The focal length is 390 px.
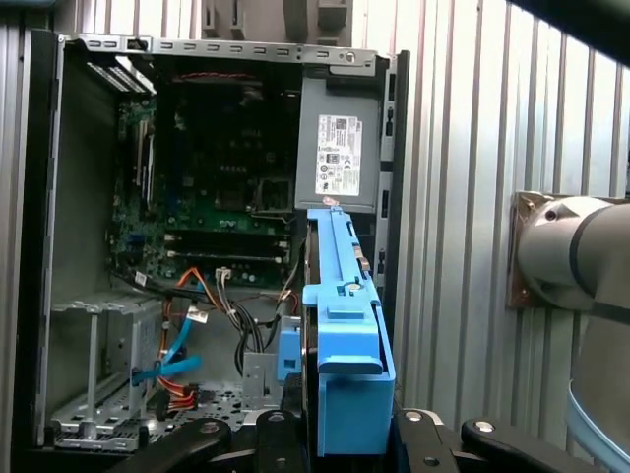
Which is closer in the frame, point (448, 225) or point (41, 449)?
point (41, 449)

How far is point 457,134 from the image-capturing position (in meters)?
0.542

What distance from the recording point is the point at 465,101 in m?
0.542

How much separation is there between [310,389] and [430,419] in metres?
0.035

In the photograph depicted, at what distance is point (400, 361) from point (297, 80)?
0.388 metres

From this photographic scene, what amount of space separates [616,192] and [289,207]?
0.459 metres

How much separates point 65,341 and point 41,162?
205 mm

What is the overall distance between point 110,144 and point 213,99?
14.7 cm

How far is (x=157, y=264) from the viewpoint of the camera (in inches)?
20.58

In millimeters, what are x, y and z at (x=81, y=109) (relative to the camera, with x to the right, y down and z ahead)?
(-255, -144, 426)

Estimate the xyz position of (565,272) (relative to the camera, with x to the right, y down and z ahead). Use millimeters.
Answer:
(298, 37, 456)

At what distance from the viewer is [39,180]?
369 millimetres

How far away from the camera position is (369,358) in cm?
10.3

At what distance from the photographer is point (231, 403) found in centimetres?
49.8

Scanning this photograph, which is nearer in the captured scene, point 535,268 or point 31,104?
point 31,104

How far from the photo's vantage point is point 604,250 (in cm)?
40.2

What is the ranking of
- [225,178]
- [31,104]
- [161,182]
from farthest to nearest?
[225,178] → [161,182] → [31,104]

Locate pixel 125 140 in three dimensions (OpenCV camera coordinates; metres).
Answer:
(-0.252, -0.135, 0.523)

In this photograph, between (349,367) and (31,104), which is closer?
(349,367)

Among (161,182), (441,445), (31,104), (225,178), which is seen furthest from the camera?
(225,178)

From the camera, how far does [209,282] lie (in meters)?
0.499

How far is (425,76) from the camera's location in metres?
0.542

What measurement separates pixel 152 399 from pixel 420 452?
0.427 m
